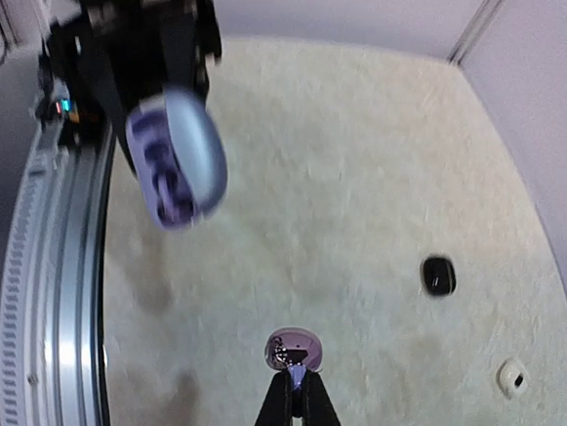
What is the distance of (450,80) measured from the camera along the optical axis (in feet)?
2.075

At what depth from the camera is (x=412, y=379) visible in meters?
0.337

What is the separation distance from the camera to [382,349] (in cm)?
35.0

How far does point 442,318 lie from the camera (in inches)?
14.93

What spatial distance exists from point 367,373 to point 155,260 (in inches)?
10.58

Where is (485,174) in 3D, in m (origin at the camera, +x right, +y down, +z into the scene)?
(0.359, -0.069, 0.515)

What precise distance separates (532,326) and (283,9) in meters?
0.719

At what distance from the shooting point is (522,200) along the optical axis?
0.508m

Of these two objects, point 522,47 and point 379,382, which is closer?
point 379,382

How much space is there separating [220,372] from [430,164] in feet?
1.404

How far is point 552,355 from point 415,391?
28.0cm

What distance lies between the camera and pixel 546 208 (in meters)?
0.493

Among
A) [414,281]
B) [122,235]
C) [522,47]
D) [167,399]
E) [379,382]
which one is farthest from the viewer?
[522,47]

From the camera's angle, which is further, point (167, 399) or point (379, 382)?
point (379, 382)

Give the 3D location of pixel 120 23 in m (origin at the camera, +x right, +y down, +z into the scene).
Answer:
(-0.097, -0.112, 0.160)

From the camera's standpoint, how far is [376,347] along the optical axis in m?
0.350

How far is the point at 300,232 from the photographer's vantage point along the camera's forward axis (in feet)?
1.315

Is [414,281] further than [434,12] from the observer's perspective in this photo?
No

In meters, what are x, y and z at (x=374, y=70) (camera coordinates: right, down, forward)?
(0.173, -0.273, 0.585)

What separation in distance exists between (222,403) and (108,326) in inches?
5.65

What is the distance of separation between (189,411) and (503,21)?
2.882ft

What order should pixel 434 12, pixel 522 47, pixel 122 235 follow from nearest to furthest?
pixel 122 235 < pixel 522 47 < pixel 434 12

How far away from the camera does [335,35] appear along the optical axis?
0.650 metres
